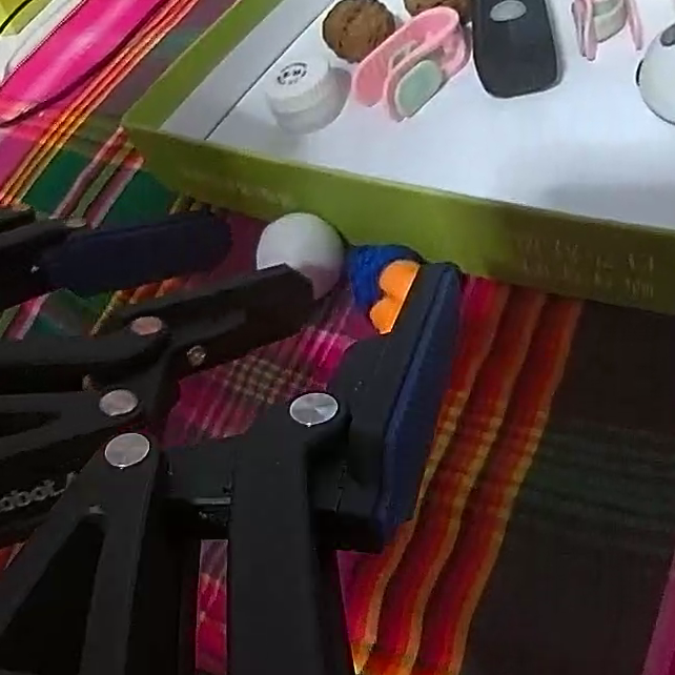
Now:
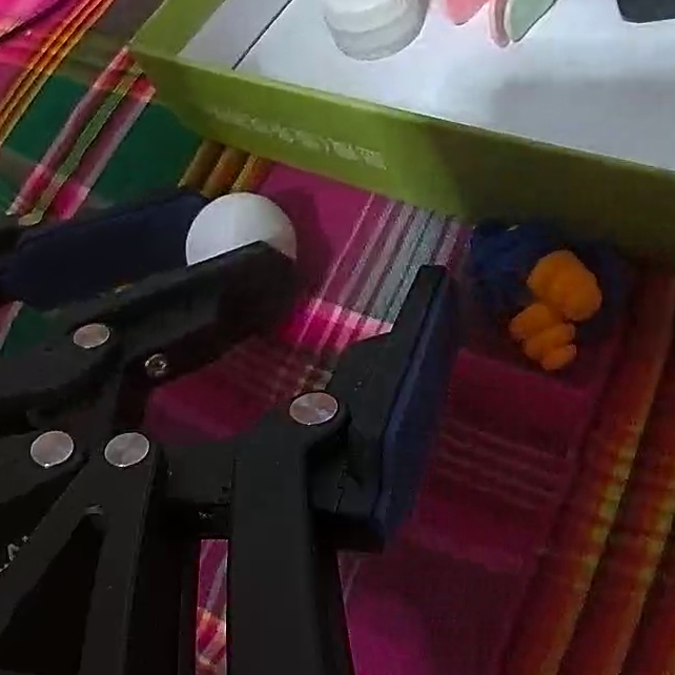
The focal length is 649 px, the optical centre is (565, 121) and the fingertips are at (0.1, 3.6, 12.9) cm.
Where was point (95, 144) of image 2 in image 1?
[95, 202]
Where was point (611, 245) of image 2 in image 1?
[459, 262]
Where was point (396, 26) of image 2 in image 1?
[321, 108]
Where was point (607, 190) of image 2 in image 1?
[460, 221]
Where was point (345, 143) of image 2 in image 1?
[283, 193]
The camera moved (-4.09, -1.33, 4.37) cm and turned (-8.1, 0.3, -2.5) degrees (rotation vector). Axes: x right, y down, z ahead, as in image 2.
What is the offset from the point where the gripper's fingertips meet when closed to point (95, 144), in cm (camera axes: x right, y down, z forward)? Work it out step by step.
Same point in image 1: (95, 202)
Lens distortion: too large to triangulate
Depth ≈ 17.2 cm
Right of the camera ≈ -15.4 cm
Down from the camera ≈ 0.8 cm
From the fingertips = (right, down, depth) - fingertips = (-15.4, 0.8, 17.2) - (0.1, 3.6, 12.9) = (-15.5, -2.8, 4.3) cm
Between the fingers? no
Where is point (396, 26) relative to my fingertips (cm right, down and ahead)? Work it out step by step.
Same point in image 1: (321, 108)
Lens distortion: too large to triangulate
Depth ≈ 17.0 cm
Right of the camera ≈ -4.6 cm
Down from the camera ≈ -2.6 cm
From the fingertips = (right, down, depth) - fingertips = (-4.6, -2.6, 17.0) - (0.1, 3.6, 12.9) = (-4.7, -6.2, 4.1) cm
Between the fingers? no
